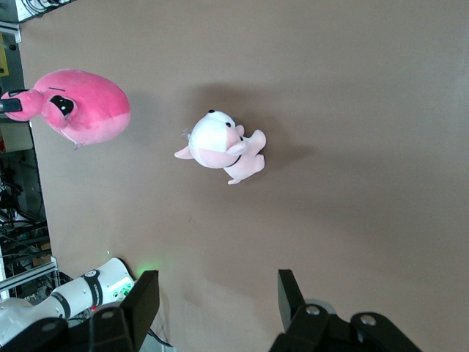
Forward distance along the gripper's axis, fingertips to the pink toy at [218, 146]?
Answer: Approx. 37.9 centimetres.
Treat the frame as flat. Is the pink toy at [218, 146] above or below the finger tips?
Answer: Above.
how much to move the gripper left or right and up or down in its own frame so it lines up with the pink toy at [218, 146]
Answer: 1.9 centimetres to the left, 7.4 centimetres up.
